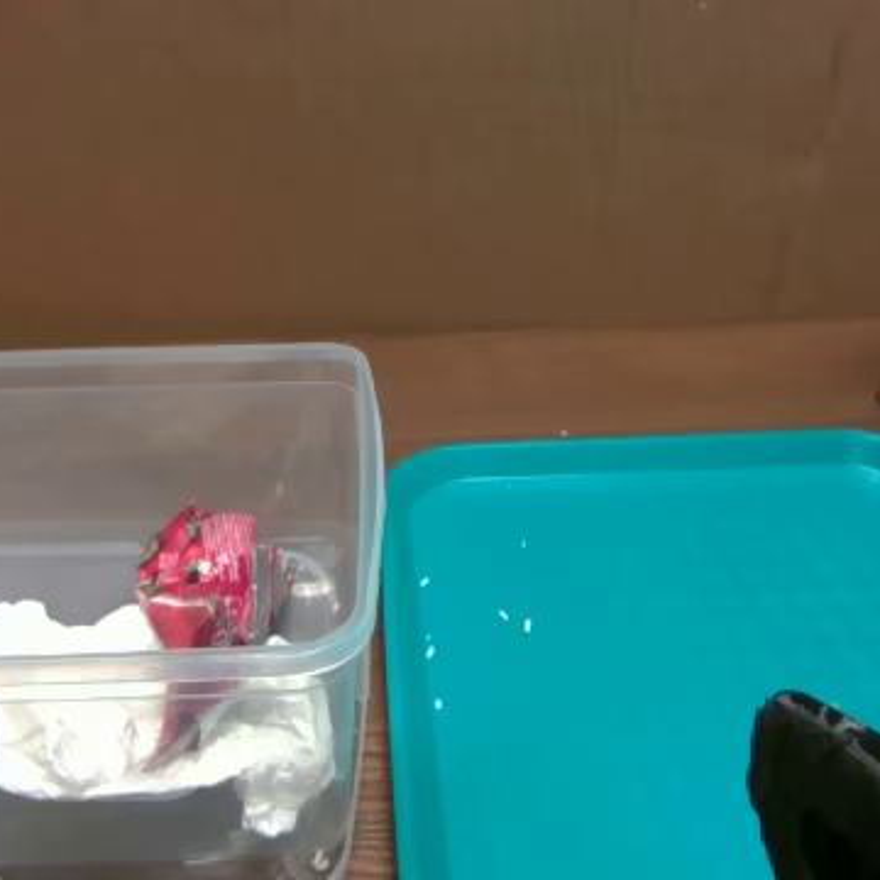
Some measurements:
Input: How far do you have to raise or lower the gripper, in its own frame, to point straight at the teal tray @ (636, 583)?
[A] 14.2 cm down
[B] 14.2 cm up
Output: A
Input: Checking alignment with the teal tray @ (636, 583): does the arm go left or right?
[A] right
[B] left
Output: A
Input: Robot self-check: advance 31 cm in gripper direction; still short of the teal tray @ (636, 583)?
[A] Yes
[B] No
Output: B
